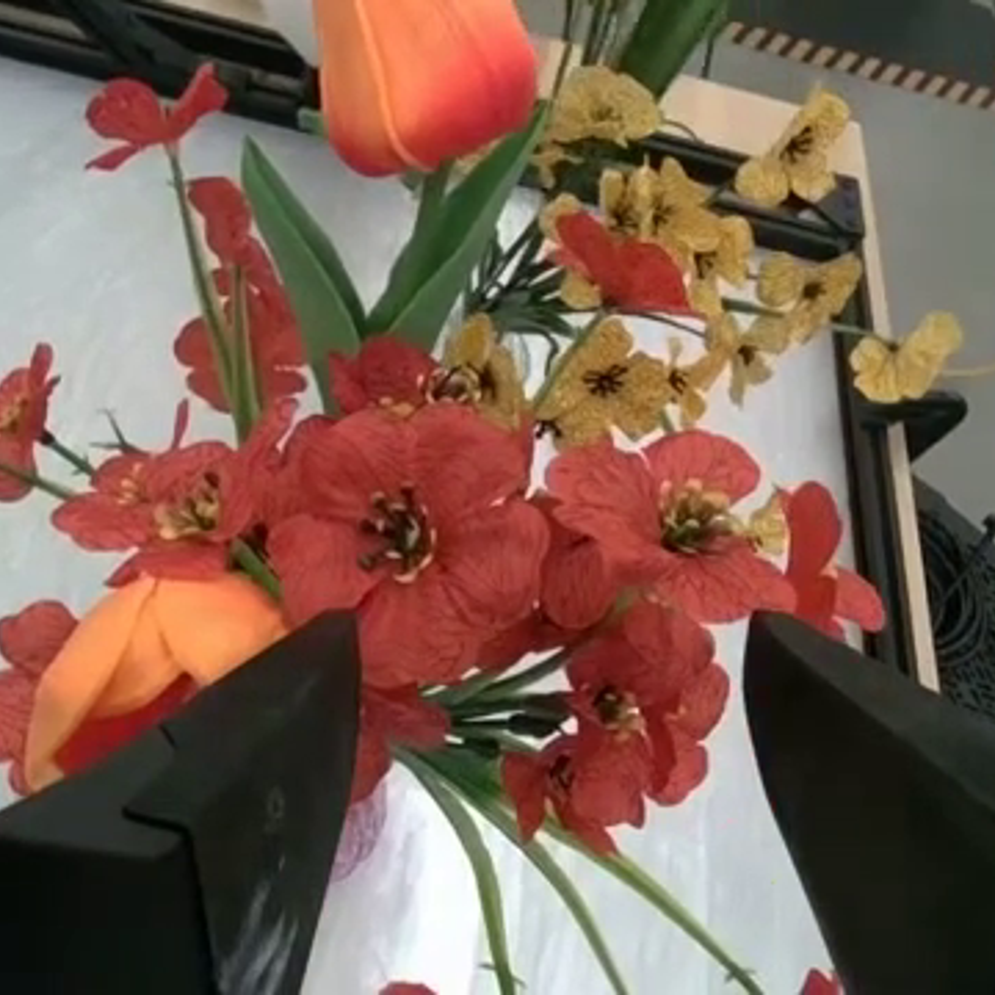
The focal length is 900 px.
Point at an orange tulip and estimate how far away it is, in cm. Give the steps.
Pixel: (427, 59)
Edge pixels: (321, 88), (534, 88)
Span in pixels = 534 − 321 = 213 px
Actual span ≈ 3.5 cm
Depth = focal length × actual span ÷ span in pixels = 900 × 3.5 ÷ 213 = 14.8 cm
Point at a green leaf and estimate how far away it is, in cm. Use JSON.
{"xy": [324, 294], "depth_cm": 17.3}
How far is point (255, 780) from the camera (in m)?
0.069
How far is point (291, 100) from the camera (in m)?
0.609
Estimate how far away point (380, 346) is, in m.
0.170
